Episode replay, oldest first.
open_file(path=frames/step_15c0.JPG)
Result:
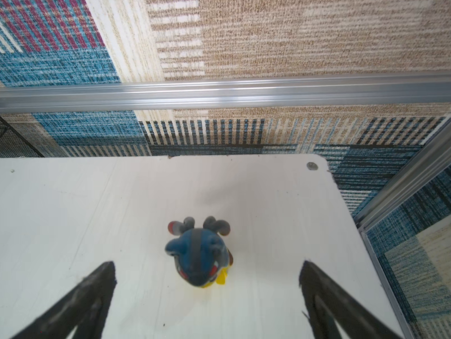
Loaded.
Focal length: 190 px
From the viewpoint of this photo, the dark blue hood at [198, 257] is one hundred twelve millimetres away.
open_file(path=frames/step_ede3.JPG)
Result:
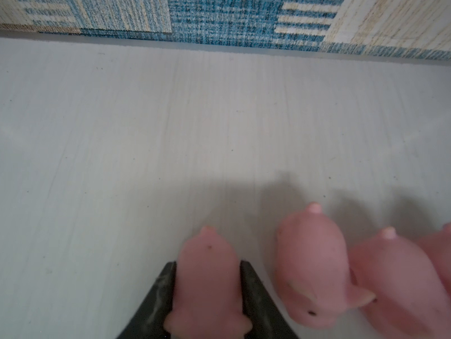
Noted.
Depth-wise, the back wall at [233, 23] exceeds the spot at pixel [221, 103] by one hundred sixteen millimetres.
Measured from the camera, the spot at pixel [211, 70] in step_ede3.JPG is one hundred forty-six millimetres away.
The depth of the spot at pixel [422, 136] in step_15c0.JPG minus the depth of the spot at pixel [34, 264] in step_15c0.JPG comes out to two hundred twenty-three millimetres.
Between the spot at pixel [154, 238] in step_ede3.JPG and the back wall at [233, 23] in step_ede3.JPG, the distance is two hundred sixty-eight millimetres.
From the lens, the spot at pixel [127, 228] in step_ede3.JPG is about one hundred three millimetres away.
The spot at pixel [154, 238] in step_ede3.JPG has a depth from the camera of one hundred three millimetres.
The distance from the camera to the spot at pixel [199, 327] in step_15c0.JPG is one hundred forty-one millimetres.
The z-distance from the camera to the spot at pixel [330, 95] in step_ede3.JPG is one hundred forty-eight millimetres.
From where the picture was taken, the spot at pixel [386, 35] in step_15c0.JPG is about two hundred sixty millimetres away.
